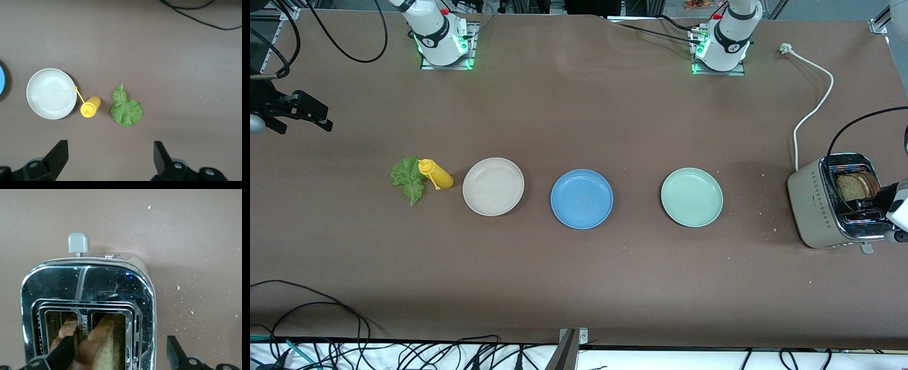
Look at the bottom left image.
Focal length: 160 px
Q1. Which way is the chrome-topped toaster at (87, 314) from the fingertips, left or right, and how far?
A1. 3.6 centimetres left

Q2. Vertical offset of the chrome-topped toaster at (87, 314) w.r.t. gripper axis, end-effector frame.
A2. 2.5 centimetres up

